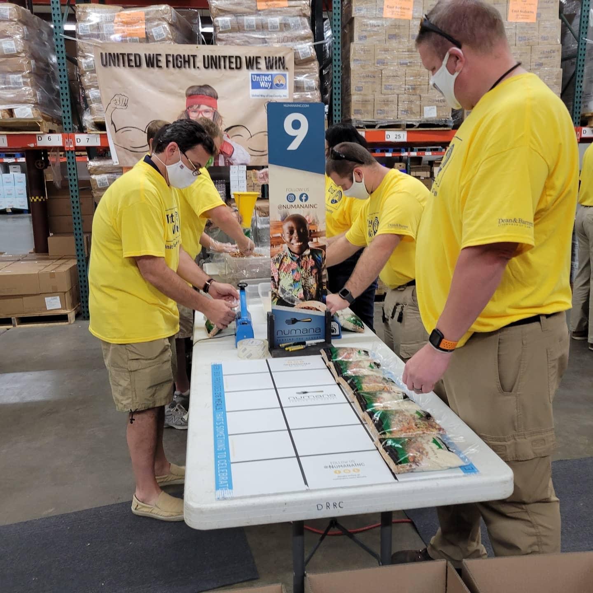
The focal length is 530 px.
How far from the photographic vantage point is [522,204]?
114 cm

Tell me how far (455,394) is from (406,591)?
59 centimetres

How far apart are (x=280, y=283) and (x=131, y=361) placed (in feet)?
2.33

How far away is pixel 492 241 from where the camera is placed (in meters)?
1.14

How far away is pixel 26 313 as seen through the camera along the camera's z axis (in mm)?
5289

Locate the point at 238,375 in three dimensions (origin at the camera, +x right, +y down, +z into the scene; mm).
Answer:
(-187, 254, 1700)

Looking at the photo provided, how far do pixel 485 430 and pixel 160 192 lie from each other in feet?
4.83

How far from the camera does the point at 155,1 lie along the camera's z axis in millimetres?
6438

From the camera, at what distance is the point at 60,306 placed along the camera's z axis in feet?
17.5

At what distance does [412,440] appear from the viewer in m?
1.23

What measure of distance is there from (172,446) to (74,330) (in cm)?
261

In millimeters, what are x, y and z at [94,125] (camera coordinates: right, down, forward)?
(-1947, -1653, 5090)

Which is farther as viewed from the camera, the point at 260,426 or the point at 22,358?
the point at 22,358

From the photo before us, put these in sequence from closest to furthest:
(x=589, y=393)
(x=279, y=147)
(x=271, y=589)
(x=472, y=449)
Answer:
(x=271, y=589) < (x=472, y=449) < (x=279, y=147) < (x=589, y=393)

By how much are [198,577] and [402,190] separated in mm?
1803

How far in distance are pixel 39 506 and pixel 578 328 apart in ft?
14.8

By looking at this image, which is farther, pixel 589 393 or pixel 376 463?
pixel 589 393

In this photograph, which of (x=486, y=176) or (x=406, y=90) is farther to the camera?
(x=406, y=90)

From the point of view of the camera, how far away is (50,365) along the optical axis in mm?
4328

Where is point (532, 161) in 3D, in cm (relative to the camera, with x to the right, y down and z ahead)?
(51, -29, 114)

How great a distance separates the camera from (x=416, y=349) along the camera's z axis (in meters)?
2.45

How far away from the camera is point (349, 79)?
5113 mm

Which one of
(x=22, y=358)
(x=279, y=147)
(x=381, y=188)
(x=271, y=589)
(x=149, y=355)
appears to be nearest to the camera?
(x=271, y=589)
